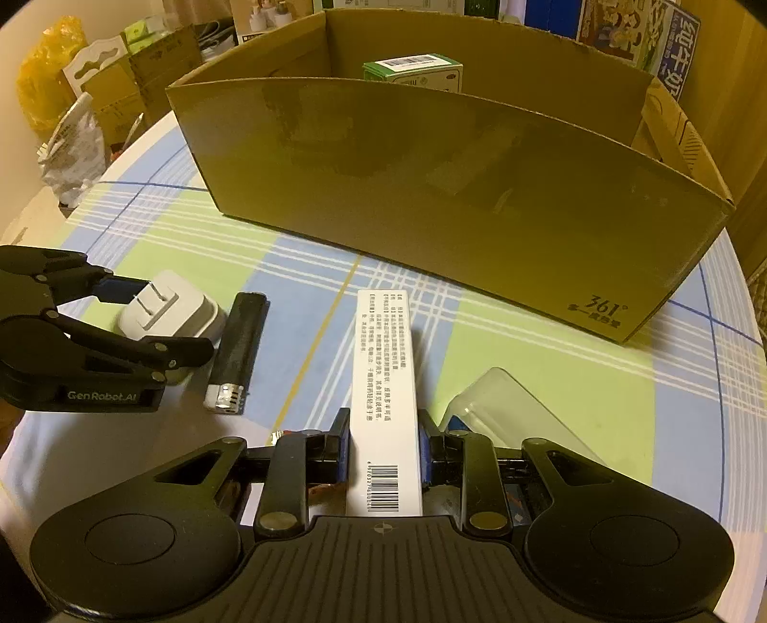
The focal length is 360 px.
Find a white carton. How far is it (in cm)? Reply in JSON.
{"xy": [384, 393], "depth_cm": 13.1}
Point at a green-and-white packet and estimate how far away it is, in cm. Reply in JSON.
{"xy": [412, 70], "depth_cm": 17.0}
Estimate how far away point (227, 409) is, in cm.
18.8
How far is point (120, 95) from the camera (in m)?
0.71
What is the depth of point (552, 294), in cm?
20.0
